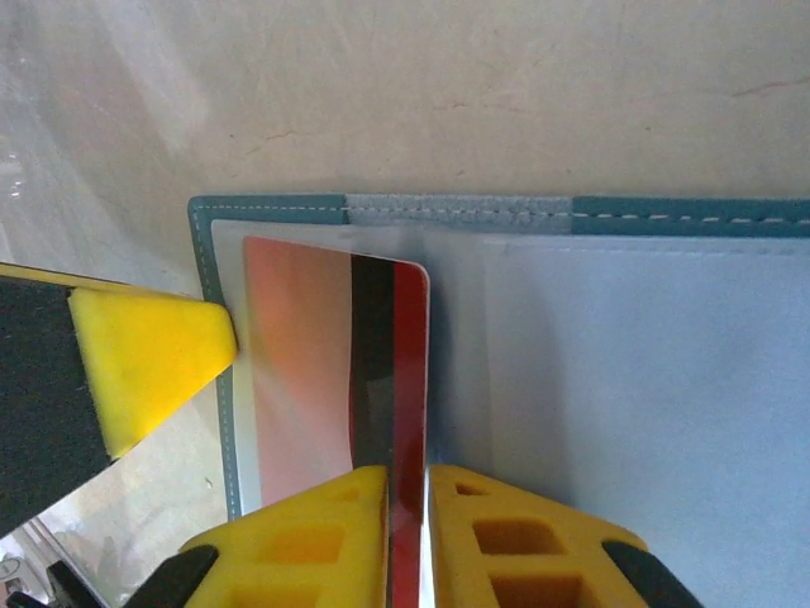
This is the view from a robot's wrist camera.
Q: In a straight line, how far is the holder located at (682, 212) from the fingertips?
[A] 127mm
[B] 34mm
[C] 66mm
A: C
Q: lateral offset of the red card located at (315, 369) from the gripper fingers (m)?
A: Left 0.020m
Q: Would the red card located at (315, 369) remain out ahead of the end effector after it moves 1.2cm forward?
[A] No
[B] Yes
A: B
